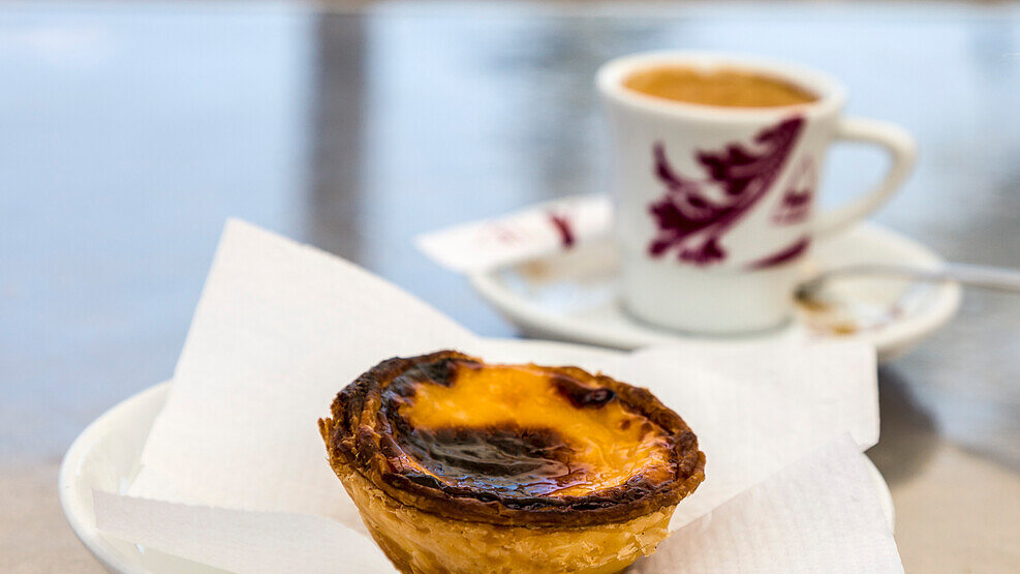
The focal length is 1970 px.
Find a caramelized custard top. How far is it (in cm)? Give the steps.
Location: (520, 430)
Edges: (381, 408), (670, 455)
Apparent span = √((670 - 381)² + (455 - 408)²) = 293 px
Physical span ≈ 5.9 cm
Depth = focal length · physical span / apparent span = 1970 · 5.9 / 293 = 39.7 cm
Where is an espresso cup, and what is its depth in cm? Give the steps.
Location: (728, 191)
Edges: (625, 307), (828, 78)
Apparent span = √((828 - 625)² + (307 - 78)²) = 306 px
Physical span ≈ 8.5 cm
Depth = focal length · physical span / apparent span = 1970 · 8.5 / 306 = 54.7 cm
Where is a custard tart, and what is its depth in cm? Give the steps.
Location: (507, 477)
Edges: (330, 453), (688, 494)
Apparent span = √((688 - 330)² + (494 - 453)²) = 360 px
Physical span ≈ 6.9 cm
Depth = focal length · physical span / apparent span = 1970 · 6.9 / 360 = 37.8 cm
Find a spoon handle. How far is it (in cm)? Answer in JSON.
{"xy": [999, 279], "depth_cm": 54.0}
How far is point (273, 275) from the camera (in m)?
0.446
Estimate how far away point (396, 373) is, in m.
0.409
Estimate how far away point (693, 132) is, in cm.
53.4
